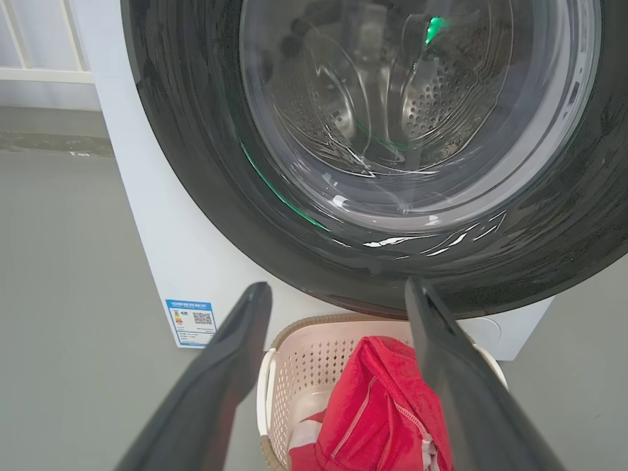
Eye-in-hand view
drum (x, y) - (x=421, y=103)
